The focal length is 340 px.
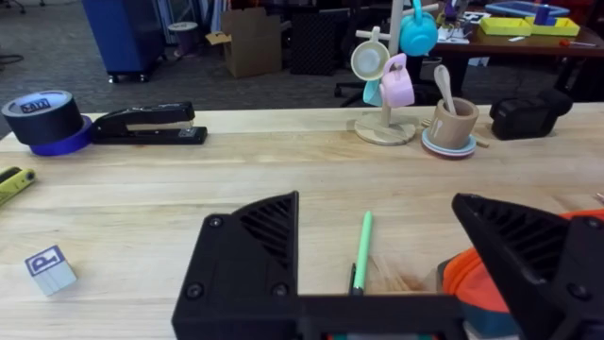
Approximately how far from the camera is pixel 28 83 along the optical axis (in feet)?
10.55

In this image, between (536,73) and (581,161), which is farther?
(536,73)

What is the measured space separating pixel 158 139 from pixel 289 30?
3092mm

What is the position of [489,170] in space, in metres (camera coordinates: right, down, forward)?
(0.272, -0.004, 0.492)

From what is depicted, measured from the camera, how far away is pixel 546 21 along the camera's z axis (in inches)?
53.47

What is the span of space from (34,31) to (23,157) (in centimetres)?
557.8

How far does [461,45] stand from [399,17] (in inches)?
39.05

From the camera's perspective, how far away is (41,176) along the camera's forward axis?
19.59 inches

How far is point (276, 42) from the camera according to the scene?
3146 mm

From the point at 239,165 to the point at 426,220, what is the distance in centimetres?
27.0

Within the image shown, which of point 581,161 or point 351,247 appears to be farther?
point 581,161

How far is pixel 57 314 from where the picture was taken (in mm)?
320

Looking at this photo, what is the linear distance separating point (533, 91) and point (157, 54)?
11.369ft

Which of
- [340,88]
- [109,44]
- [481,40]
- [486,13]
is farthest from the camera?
[109,44]

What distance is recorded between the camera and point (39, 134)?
0.52m

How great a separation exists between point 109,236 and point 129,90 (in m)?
3.04

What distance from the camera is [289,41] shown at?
11.331 feet

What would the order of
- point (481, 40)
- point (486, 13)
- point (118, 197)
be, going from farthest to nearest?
point (486, 13) > point (481, 40) > point (118, 197)

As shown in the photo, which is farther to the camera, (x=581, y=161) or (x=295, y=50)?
(x=295, y=50)

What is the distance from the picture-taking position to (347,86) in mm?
2765

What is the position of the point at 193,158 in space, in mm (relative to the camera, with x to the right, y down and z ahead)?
(-162, -24, 530)

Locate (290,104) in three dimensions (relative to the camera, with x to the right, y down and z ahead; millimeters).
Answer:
(-72, -547, 2723)

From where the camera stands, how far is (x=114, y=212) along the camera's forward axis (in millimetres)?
433
